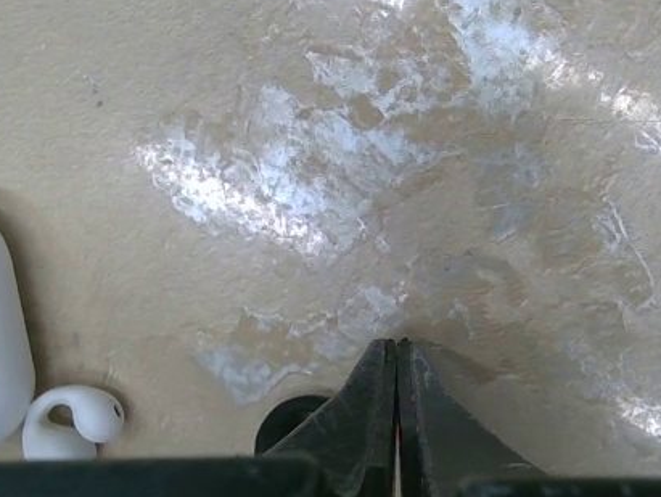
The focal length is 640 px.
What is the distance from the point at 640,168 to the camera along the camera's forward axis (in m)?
0.13

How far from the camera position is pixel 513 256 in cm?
13.9

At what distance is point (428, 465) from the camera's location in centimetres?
7.3

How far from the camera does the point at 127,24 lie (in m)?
0.16

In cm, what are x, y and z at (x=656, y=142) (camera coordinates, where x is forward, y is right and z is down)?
(12.6, 6.8, -2.2)

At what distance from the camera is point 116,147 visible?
164mm

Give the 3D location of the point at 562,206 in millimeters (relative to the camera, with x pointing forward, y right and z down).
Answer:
(134, 51, -9)

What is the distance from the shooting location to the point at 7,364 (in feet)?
0.55

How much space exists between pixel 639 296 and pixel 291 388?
0.282ft

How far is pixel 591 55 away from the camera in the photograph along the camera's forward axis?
0.419 ft

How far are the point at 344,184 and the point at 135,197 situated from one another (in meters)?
0.05

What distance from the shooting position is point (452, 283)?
0.14 metres

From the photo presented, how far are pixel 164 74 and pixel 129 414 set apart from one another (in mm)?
89

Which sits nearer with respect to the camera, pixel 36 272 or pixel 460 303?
pixel 460 303

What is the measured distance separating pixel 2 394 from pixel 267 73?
0.344ft

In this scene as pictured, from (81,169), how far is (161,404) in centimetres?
6.4

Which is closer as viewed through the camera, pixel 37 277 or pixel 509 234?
pixel 509 234

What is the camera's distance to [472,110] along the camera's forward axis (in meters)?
0.14

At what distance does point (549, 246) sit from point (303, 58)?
0.228ft

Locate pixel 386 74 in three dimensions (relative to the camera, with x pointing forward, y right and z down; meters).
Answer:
(0.141, 0.013, -0.038)
